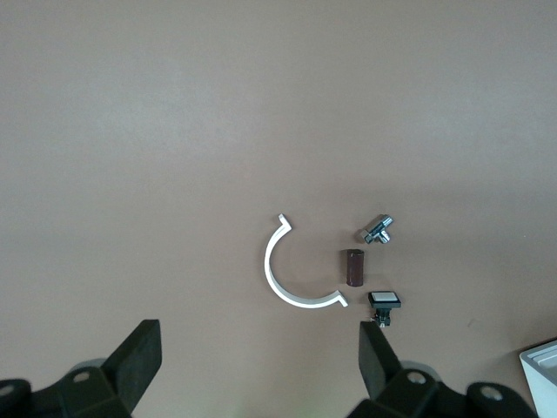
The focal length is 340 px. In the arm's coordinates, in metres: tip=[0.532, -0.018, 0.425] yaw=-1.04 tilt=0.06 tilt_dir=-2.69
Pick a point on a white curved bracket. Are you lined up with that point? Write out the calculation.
White curved bracket: at (285, 228)
Spot straight below the gripper: (276, 212)
Error right in the image: about 0.014 m
Error up in the image: about -0.026 m
Image right, in the arm's axes = (cos(yaw), sin(yaw)) = (cos(-1.04), sin(-1.04)) = (0.506, -0.862)
Image up, in the arm's axes = (-sin(yaw), cos(yaw)) = (0.862, 0.506)
Move = error right * image right + error up * image up = 0.014 * (0.506, -0.862) + (-0.026) * (0.862, 0.506) = (-0.015, -0.025) m
New position = tip + move = (0.532, -0.018) + (-0.015, -0.025) = (0.517, -0.043) m
Length of the move = sqrt((-0.015)^2 + (-0.025)^2) = 0.029 m
Lined up (within 0.02 m)? 0.029 >= 0.02, so no
